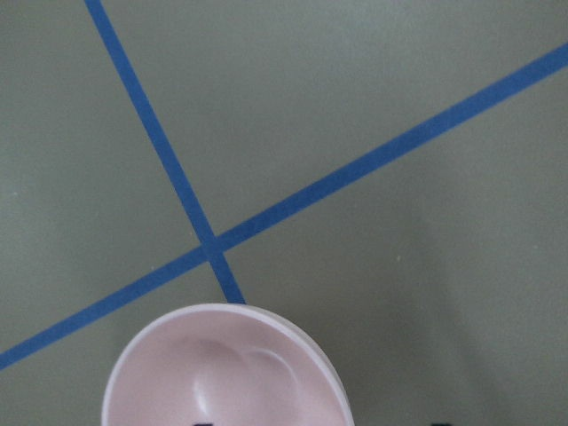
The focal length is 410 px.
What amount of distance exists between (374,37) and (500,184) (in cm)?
9.9

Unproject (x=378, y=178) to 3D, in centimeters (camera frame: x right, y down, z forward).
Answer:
(4.9, -1.7, 21.4)

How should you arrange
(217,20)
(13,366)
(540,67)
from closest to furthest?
(540,67)
(217,20)
(13,366)

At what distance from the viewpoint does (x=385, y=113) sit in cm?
21.3

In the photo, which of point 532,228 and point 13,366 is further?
point 13,366

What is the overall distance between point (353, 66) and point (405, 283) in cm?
11.7

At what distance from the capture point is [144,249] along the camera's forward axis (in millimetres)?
239

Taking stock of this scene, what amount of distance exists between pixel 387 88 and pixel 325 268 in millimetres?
99

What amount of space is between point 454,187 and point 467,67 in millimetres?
60

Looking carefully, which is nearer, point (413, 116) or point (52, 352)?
point (413, 116)

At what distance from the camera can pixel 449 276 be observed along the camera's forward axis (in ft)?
0.681

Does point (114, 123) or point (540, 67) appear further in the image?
point (114, 123)

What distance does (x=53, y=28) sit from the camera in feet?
0.838

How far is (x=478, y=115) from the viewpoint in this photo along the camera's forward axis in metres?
0.206

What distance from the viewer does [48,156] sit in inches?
9.89

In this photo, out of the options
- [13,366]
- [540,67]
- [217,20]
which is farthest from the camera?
[13,366]

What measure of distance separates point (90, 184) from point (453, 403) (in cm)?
23.6

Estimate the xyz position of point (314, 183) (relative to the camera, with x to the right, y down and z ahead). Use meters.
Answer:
(0.016, -0.015, 0.220)

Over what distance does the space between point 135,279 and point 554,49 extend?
0.828 ft

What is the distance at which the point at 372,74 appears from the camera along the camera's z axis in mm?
214

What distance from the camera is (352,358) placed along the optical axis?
0.719 feet

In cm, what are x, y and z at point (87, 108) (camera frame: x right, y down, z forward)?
(-11.9, -6.2, 24.7)

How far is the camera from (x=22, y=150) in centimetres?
25.5
